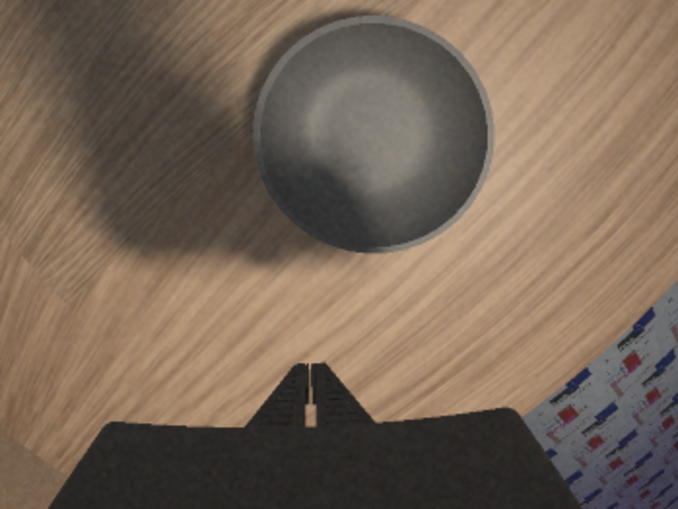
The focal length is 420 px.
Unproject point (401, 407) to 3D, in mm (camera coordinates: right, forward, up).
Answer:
(41, 258, -97)

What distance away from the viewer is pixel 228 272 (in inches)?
8.55

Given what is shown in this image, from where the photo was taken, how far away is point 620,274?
0.714 feet

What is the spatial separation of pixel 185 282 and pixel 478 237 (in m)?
0.157

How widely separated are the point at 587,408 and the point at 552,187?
54.21 inches

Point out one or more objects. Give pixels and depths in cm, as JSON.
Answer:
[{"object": "bowl", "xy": [373, 135], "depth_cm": 18.2}]

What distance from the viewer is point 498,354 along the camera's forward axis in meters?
0.240

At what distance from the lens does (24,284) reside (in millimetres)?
223

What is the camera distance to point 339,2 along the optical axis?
0.527 ft

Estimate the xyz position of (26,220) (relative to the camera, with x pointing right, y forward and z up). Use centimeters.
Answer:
(-18.5, 20.3, 2.0)

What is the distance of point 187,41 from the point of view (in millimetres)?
166

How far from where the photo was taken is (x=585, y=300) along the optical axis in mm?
225

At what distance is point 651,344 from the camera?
3.623 feet
